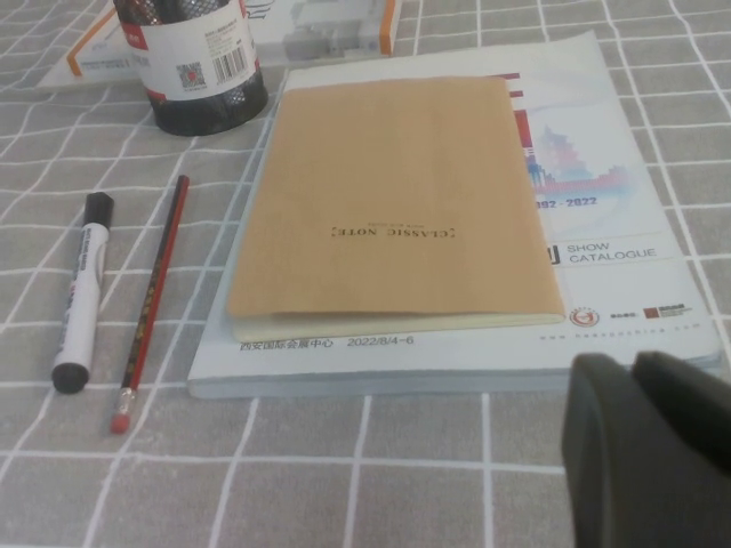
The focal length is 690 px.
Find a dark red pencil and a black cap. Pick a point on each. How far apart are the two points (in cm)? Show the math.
Dark red pencil: pixel (135, 364), depth: about 31.5 cm
Black cap: pixel (99, 206), depth: about 40.2 cm
Difference in the image plane: about 9.5 cm
Depth difference = 40.2 - 31.5 = 8.7 cm
Straight-line distance = sqrt(difference in the image plane^2 + depth difference^2) = sqrt(9.5^2 + 8.7^2) = 12.9 cm
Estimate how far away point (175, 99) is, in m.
0.459
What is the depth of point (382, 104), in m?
0.418
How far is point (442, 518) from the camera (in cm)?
24.3
